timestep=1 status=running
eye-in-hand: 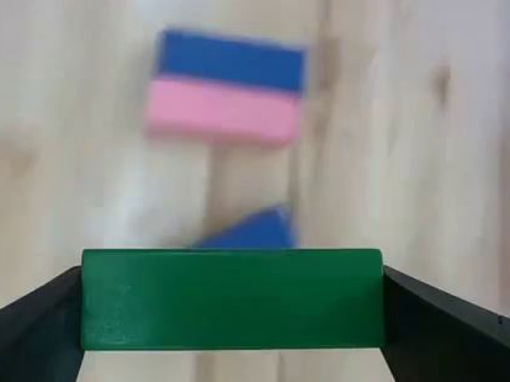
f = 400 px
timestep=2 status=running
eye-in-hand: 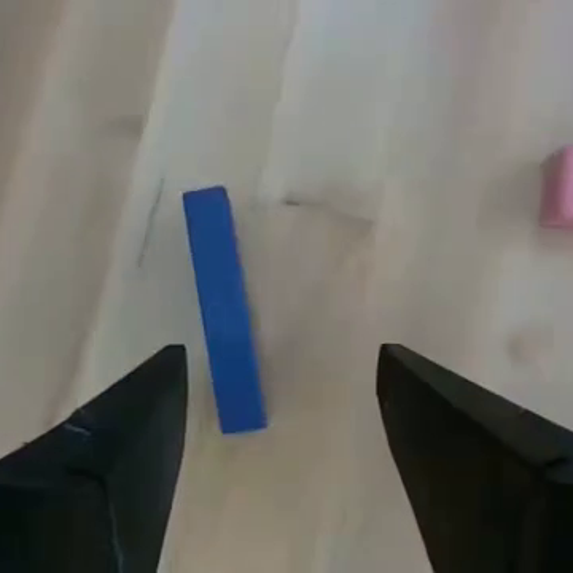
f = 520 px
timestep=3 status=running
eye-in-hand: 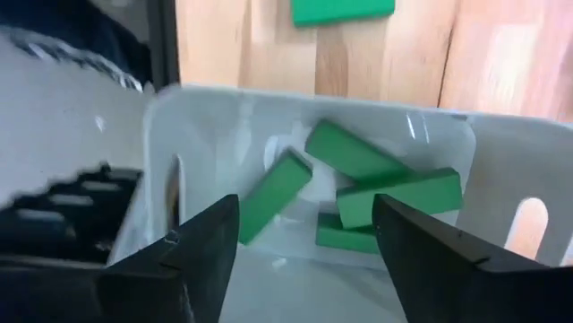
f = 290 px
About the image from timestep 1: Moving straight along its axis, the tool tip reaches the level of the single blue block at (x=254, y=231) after 86 mm.
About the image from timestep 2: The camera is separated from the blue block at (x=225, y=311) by 156 mm.
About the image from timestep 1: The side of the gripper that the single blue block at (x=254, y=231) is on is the right.
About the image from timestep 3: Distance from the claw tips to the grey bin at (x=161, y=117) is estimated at 84 mm.
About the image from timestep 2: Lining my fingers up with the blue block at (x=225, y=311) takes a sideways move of 17 mm to the left.
